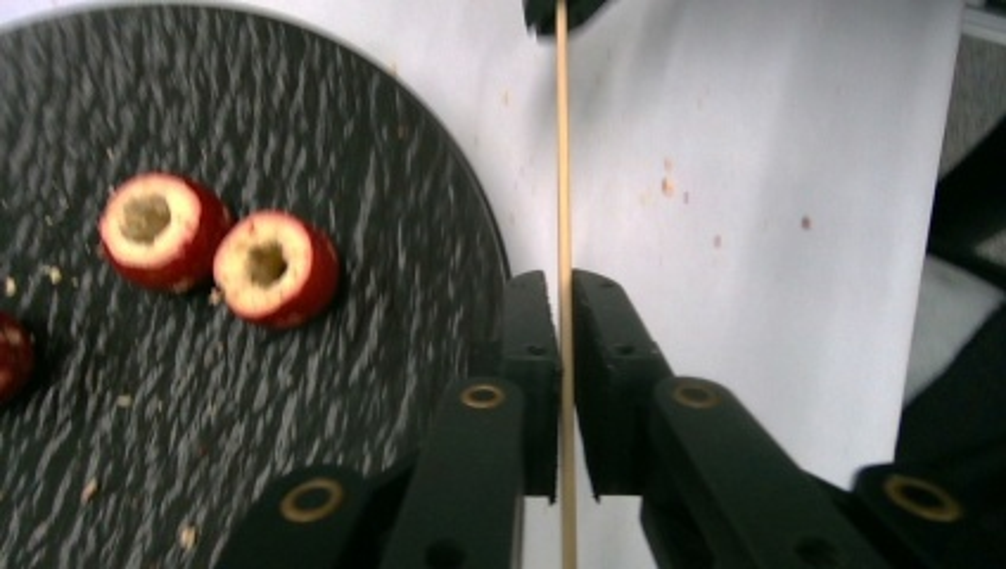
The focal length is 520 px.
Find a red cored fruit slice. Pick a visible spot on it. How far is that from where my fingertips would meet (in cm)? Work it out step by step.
Where the fingertips would meet: at (547, 318), depth ~ 11.4 cm
Red cored fruit slice: at (164, 219), depth ~ 13.6 cm
Forward = object depth - fingertip depth = 13.6 - 11.4 = 2.2 cm
Right of the fingertips ~ -9.9 cm
Down from the fingertips ~ -2.5 cm
Distance = sqrt(forward**2 + right**2 + down**2) = sqrt(2.2**2 + (-9.9)**2 + (-2.5)**2) = 10.4 cm
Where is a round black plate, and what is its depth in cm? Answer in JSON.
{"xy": [183, 404], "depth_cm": 13.6}
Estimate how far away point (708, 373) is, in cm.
14.7
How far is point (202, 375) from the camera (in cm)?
13.9
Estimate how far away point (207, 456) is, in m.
0.132
